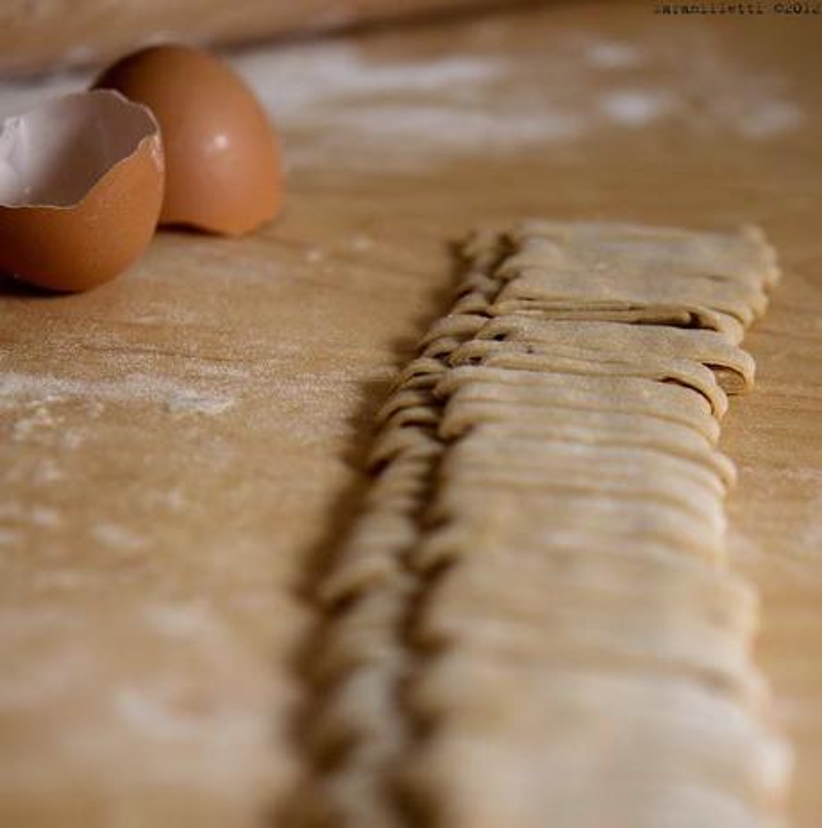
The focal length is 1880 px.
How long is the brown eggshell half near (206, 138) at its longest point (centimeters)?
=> 4.5 cm.
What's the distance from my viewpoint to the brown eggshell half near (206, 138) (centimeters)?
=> 40.3 cm.
